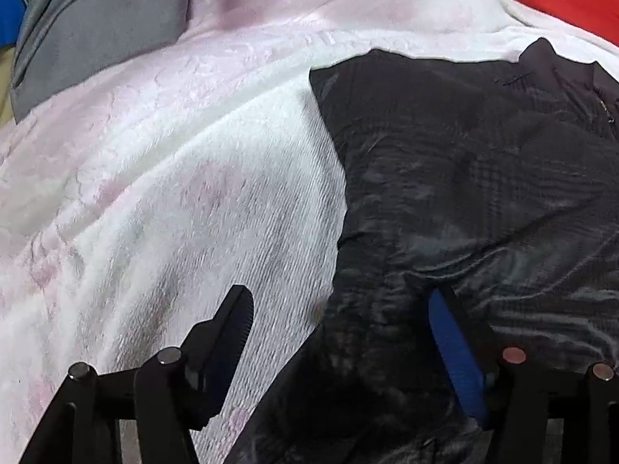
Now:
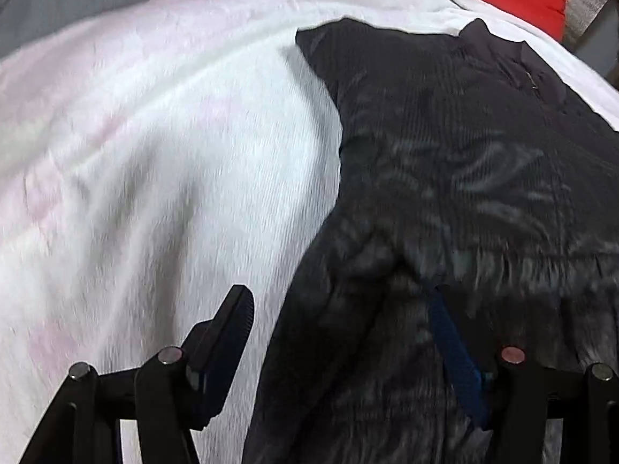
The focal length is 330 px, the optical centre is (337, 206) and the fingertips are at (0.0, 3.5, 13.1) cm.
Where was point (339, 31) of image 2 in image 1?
[357, 69]
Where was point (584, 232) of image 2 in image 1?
out of view
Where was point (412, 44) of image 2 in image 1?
[451, 78]
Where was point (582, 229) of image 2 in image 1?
out of view
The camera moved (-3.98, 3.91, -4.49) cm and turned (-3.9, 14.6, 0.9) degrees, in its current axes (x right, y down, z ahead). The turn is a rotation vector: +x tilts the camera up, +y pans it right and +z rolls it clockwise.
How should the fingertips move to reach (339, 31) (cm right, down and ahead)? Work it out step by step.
Same point in image 1: (357, 69)
Lens distortion: large, but it mostly cancels out here
Corrected for the turn = (357, 69) rotated by (3.9, -14.6, -0.9) degrees = (269, 39)
Disparity in x = 269 - 339 = -70 px
Pixels from centre = 269 - 337 = -68 px
Depth = (focal length × move right - pixels from centre × move ahead) / disparity = (330 × (-3.98) - (-68) × (-4.49)) / (-70) = (-1313.4 - 305.32) / (-70) = -1618.72 / (-70) = 23.1 cm
Right of the camera ≈ 0.2 cm
Down from the camera ≈ -13.6 cm
From the fingertips = (right, down, depth) - fingertips = (0.2, -13.6, 23.1) - (0.0, 3.5, 13.1) = (0.2, -17.1, 10.0) cm
Is that point where the fingertips would close? no
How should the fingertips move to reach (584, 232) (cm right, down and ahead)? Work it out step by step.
Same point in image 1: out of view, so can't triangulate
Depth ≈ 18.7 cm
Right of the camera ≈ 17.7 cm
Down from the camera ≈ 1.9 cm
From the fingertips = (right, down, depth) - fingertips = (17.7, 1.9, 18.7) - (0.0, 3.5, 13.1) = (17.7, -1.6, 5.6) cm
Is that point where the fingertips would close? no
